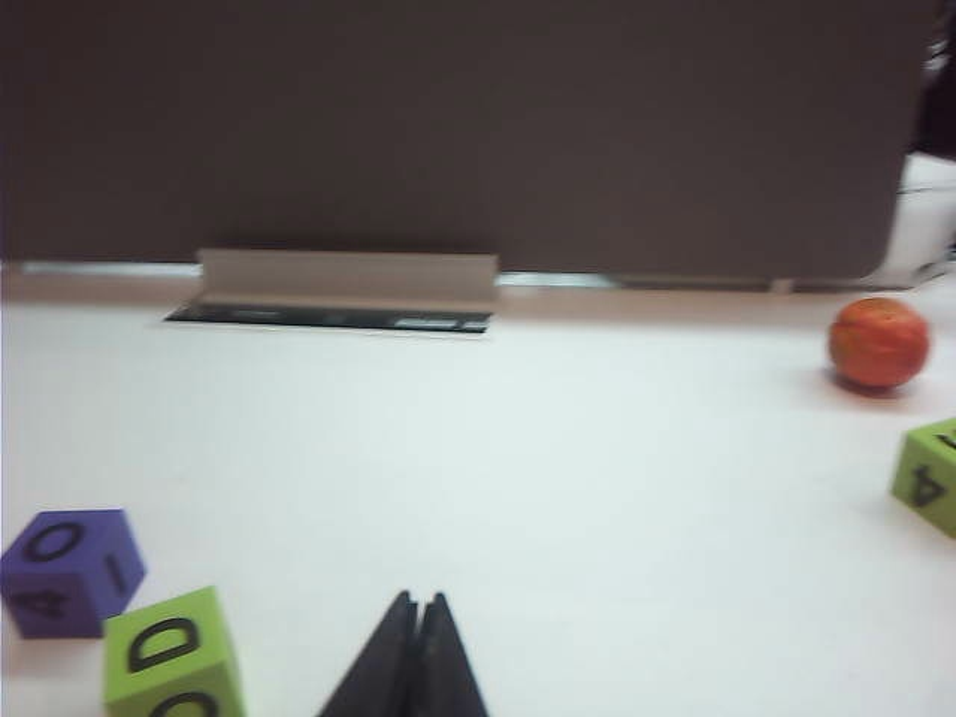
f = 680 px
my fingertips and the green block at (169, 656), less than 53cm apart? Yes or no?
yes
Find the left/right offset of the purple block at (66, 569) relative to the tips of the gripper. Report lengths in centimeters.
left: 21.4cm
Along the approach axis only, how far from the fingertips to the purple block at (66, 569)? Report lengths in centimeters.
roughly 17.9cm
